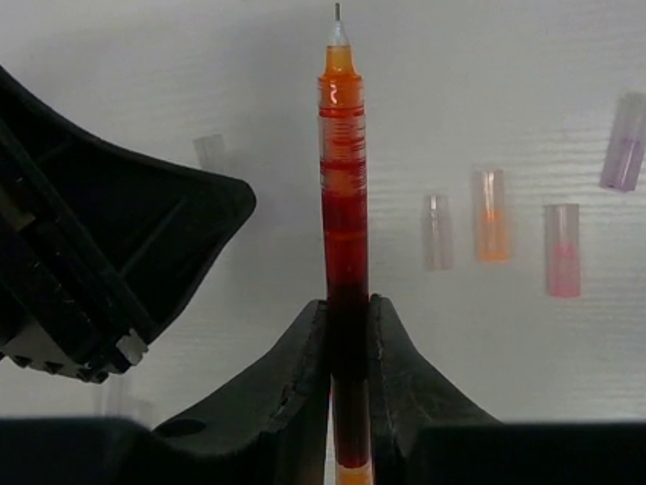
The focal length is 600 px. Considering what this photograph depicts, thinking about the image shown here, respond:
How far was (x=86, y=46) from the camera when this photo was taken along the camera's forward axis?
12.07 inches

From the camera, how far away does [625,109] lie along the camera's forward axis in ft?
0.780

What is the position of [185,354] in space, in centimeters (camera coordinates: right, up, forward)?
(-6.6, -5.4, 29.7)

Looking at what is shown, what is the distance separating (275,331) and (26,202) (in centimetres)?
14.5

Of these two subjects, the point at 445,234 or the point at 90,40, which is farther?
the point at 90,40

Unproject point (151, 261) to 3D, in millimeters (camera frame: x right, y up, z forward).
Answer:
(-56, -6, 202)

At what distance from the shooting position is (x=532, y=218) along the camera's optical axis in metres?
0.250

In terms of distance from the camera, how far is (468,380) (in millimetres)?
260

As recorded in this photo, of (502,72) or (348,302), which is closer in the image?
(348,302)

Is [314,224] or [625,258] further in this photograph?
[314,224]

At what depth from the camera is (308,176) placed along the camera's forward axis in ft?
0.909

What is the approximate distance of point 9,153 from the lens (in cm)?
15.4

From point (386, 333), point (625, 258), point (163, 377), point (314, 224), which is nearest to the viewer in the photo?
point (386, 333)

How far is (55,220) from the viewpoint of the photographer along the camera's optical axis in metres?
0.164

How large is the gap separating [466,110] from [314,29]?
7.9 centimetres

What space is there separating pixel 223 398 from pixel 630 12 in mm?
235

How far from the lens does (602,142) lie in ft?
0.790

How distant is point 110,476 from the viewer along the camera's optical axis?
0.112 ft

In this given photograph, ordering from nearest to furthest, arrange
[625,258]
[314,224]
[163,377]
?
[625,258], [314,224], [163,377]

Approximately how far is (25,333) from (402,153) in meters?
0.163

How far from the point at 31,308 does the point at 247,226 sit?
5.45 inches

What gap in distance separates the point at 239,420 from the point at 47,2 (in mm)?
302

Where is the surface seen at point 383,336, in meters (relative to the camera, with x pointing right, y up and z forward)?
(0.012, -0.018, 0.116)
